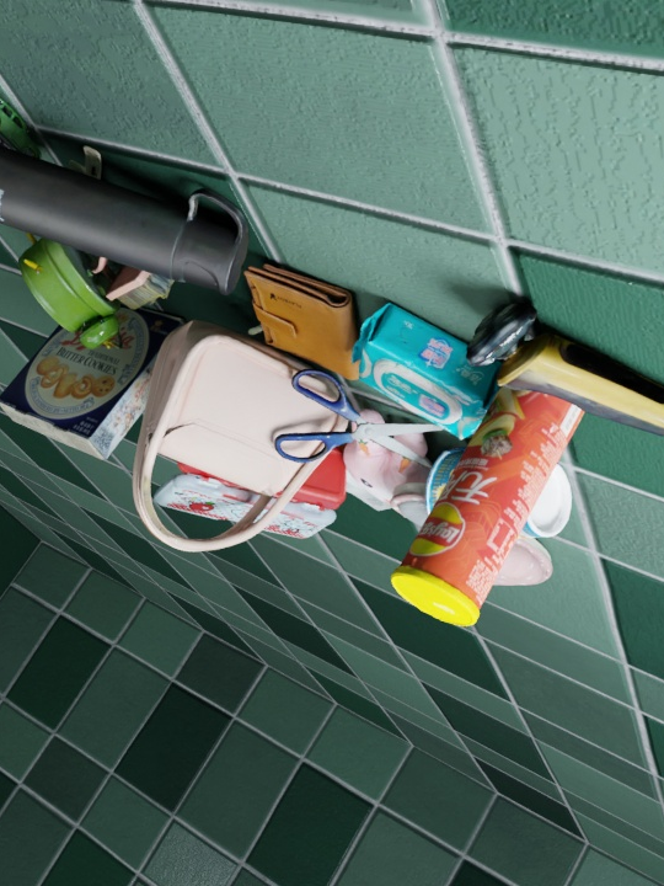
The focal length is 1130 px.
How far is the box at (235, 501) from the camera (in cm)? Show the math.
Opposite edges: (154, 503), (345, 482)
Actual span across the view ~ 21.5 cm
Span in pixels = sqrt((345 - 154)**2 + (503 - 482)**2) = 192 px
Depth = focal length * actual span / span in pixels = 1130 * 21.5 / 192 = 126.5 cm
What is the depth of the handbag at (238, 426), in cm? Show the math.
Opposite edges: (206, 322), (206, 552)
Actual span across the view ~ 23.6 cm
Span in pixels = 552 - 322 = 230 px
Depth = focal length * actual span / span in pixels = 1130 * 23.6 / 230 = 115.9 cm
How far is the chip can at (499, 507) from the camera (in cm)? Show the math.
Opposite edges: (543, 393), (425, 614)
Actual span across the view ~ 19.4 cm
Span in pixels = sqrt((543 - 425)**2 + (614 - 393)**2) = 251 px
Depth = focal length * actual span / span in pixels = 1130 * 19.4 / 251 = 87.3 cm
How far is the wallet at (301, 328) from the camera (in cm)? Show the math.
Opposite edges: (244, 275), (358, 327)
Actual span across the view ~ 11.8 cm
Span in pixels = sqrt((358 - 244)**2 + (327 - 275)**2) = 125 px
Depth = focal length * actual span / span in pixels = 1130 * 11.8 / 125 = 106.7 cm
